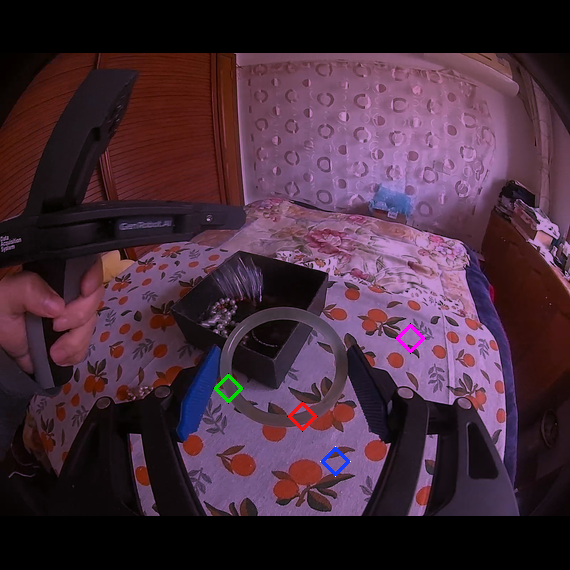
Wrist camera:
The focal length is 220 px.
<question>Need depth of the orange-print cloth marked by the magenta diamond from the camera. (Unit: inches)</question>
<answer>About 9.3 in.</answer>
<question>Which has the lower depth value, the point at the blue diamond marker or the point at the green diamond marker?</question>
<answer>The point at the green diamond marker.</answer>
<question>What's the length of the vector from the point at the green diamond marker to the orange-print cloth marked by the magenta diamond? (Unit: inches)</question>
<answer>About 8.9 in.</answer>
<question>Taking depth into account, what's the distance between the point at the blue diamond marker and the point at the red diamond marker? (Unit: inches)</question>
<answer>About 3.7 in.</answer>
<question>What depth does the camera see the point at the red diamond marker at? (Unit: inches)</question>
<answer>About 4.0 in.</answer>
